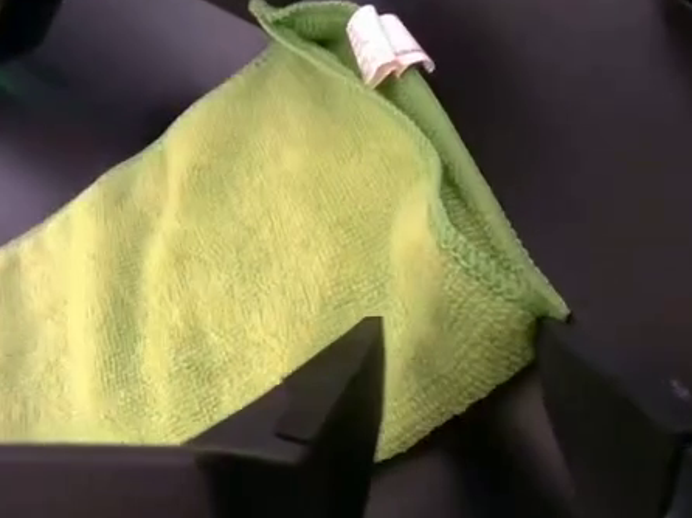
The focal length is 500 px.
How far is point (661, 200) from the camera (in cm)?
11.8
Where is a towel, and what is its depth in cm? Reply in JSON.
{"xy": [300, 217], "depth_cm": 15.1}
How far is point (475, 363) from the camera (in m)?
0.116
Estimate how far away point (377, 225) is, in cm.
13.6
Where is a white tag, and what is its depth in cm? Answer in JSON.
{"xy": [387, 47], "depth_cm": 14.1}
